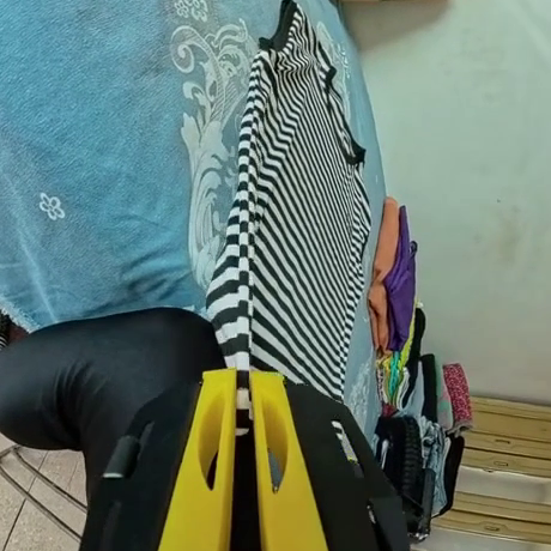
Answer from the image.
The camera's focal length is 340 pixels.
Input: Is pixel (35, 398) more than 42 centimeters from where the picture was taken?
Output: no
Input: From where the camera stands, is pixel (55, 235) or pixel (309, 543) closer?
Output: Looks like pixel (309, 543).
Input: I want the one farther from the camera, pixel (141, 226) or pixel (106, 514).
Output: The more distant is pixel (141, 226).
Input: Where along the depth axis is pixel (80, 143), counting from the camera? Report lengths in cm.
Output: I'd say 19.1 centimeters.
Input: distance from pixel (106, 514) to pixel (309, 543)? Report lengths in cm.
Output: Looks like 4.8 centimeters.
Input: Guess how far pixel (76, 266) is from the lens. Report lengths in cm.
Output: Depth: 25.6 centimeters.
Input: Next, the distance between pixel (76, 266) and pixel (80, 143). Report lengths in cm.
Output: approx 11.0 centimeters
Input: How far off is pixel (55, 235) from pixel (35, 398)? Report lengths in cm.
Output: My estimate is 15.2 centimeters.
